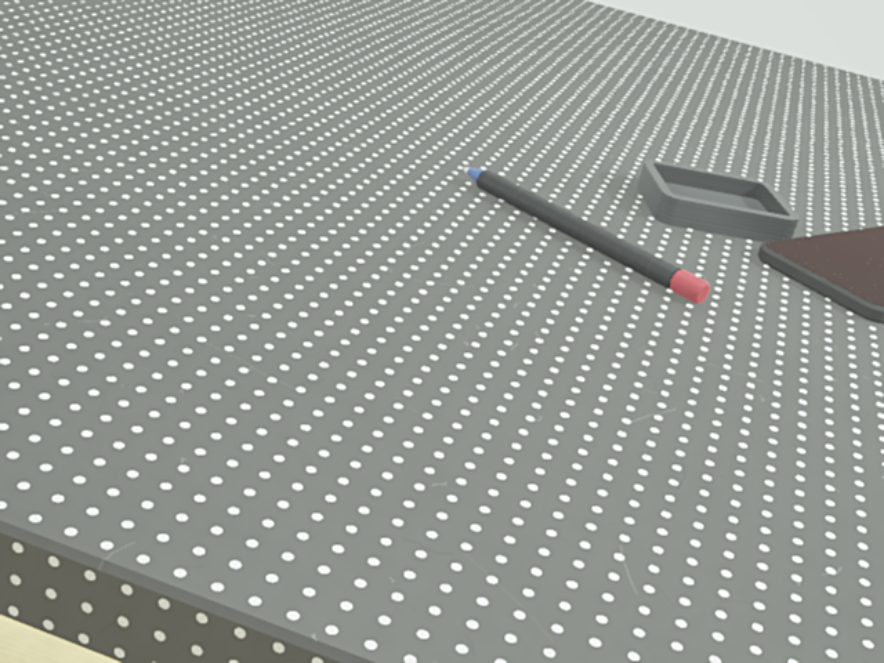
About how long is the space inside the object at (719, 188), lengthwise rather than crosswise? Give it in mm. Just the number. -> 65
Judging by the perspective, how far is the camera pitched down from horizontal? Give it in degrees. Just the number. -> 26
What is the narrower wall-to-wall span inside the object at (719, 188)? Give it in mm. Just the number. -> 51
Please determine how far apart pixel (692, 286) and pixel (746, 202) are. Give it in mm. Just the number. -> 160
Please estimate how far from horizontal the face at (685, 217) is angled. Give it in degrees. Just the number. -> 90
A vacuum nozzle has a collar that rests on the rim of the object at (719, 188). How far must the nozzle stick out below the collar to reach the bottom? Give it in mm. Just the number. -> 10
